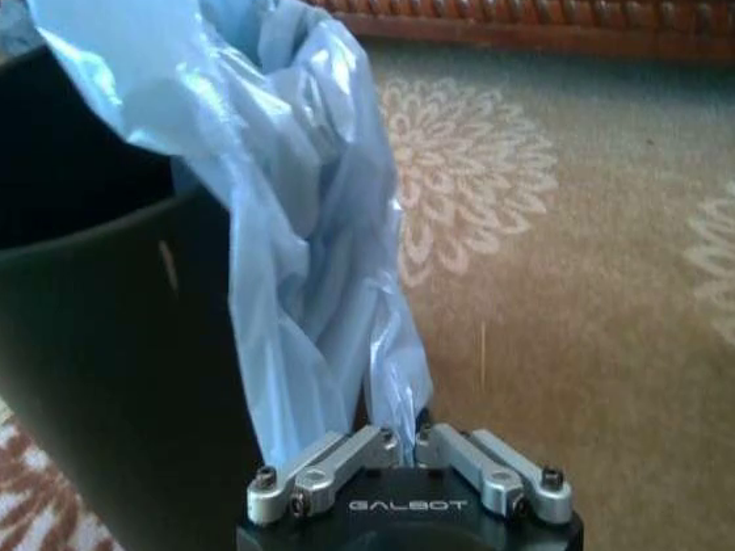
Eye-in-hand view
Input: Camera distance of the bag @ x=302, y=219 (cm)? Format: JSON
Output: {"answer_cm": 19.7}
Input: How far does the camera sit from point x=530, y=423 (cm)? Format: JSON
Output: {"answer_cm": 37.2}
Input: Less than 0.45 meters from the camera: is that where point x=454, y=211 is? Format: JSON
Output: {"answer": false}
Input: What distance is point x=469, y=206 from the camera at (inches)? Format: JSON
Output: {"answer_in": 22.3}
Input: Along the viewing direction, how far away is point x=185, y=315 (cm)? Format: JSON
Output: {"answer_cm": 17.7}
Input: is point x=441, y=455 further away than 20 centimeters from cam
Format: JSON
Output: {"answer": false}
